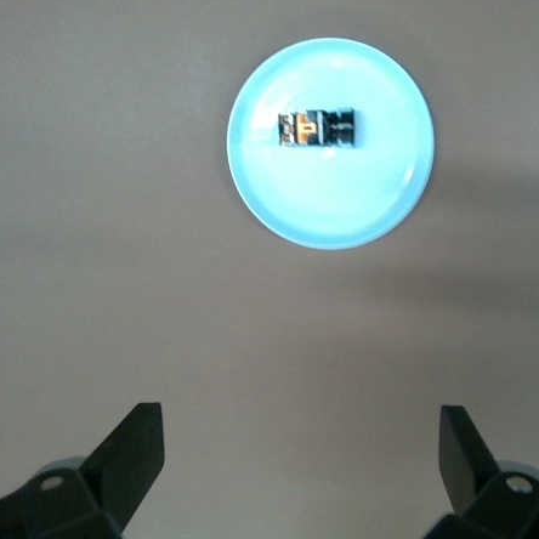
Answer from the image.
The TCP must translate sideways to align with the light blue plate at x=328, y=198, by 0.008 m right.
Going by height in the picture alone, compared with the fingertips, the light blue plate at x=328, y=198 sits higher.
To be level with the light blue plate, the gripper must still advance 0.290 m.
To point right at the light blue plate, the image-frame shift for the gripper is up.
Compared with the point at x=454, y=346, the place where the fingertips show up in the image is lower.
